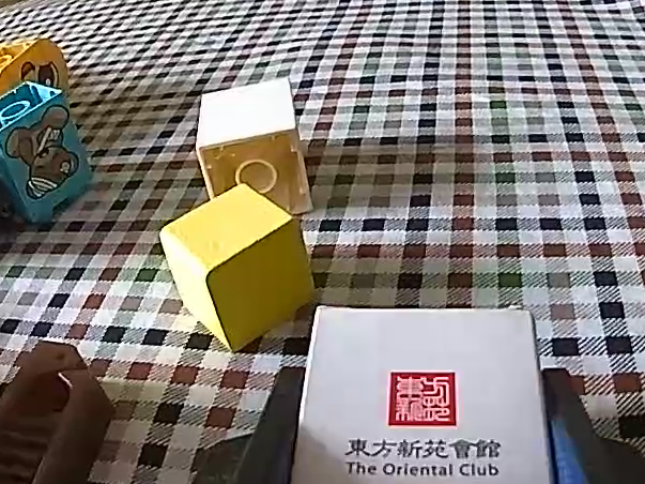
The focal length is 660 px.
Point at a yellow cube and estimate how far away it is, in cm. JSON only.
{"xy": [236, 254], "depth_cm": 15.2}
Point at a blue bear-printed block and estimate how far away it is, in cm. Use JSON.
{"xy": [28, 138], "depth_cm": 19.9}
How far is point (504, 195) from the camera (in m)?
0.211
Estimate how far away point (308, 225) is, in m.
0.205
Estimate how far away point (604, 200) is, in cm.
20.4
